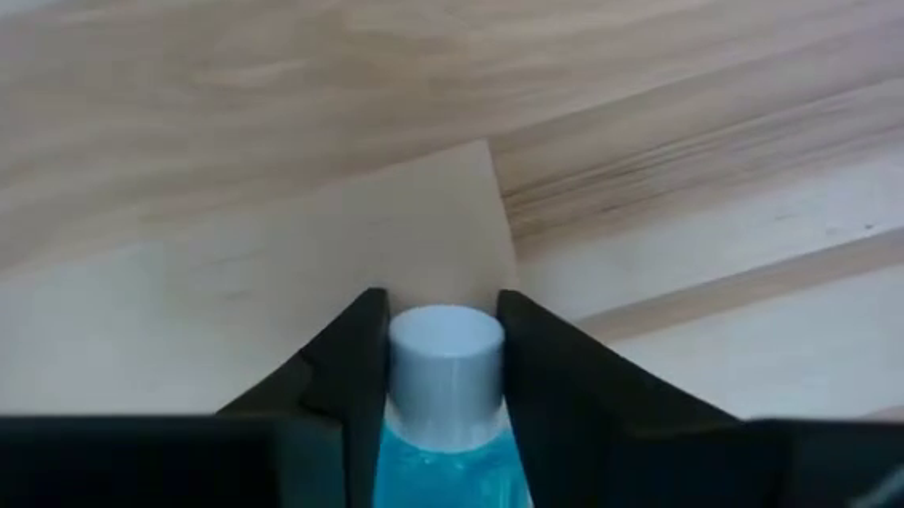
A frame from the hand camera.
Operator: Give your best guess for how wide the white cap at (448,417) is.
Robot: 1.9 centimetres.
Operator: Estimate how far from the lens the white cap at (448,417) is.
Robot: 8.8 centimetres.
